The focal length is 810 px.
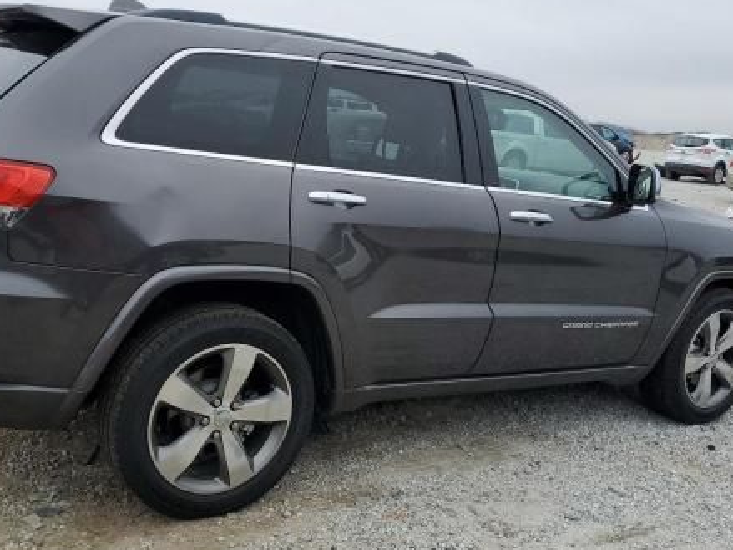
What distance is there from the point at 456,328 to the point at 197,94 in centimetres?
146

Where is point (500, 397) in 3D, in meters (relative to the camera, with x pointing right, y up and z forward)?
(0.77, -0.70, 4.71)

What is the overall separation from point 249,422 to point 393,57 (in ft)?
5.35

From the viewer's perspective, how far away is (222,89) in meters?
2.97

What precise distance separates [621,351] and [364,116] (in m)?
1.92

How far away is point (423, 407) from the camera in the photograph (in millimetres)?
4417

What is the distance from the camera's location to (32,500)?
10.1ft

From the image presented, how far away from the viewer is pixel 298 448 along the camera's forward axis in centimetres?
324

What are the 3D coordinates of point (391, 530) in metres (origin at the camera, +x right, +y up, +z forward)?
(0.10, -1.00, 3.16)

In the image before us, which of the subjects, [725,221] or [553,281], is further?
[725,221]

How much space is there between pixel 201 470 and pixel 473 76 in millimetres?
2085

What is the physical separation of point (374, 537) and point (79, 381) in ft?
4.12

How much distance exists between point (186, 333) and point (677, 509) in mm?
2308

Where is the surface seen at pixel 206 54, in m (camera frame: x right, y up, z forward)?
(-0.58, 0.79, 2.94)

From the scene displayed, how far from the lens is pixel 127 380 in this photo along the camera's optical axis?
276 cm

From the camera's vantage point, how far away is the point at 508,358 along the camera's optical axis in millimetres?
3803

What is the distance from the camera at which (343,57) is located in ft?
10.8

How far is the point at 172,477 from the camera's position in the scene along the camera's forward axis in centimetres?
292

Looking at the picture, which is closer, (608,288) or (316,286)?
(316,286)

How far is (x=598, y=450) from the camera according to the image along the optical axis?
13.7 ft

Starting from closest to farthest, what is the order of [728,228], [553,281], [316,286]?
[316,286], [553,281], [728,228]

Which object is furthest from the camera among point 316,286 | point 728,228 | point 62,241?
point 728,228

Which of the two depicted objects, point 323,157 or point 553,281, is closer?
point 323,157
